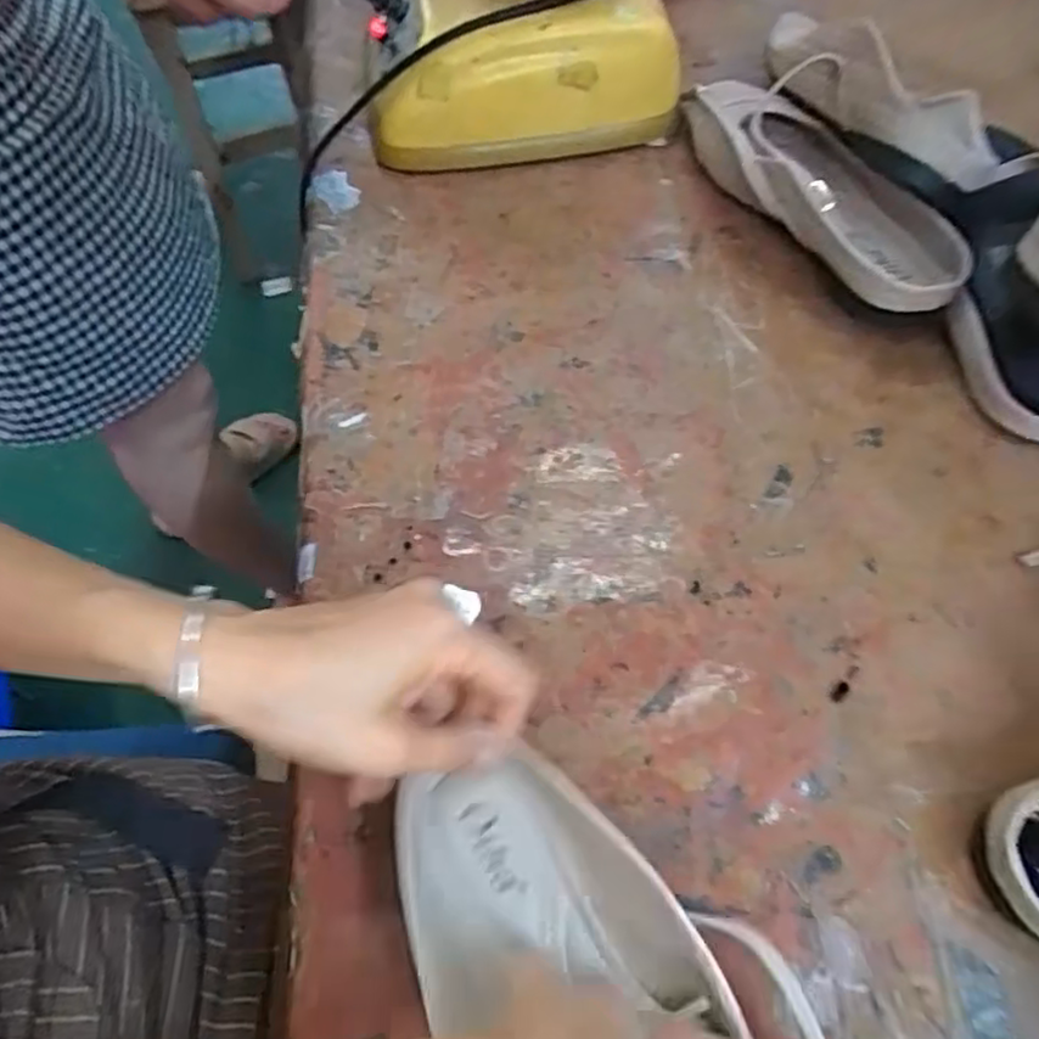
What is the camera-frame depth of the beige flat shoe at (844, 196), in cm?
49.0
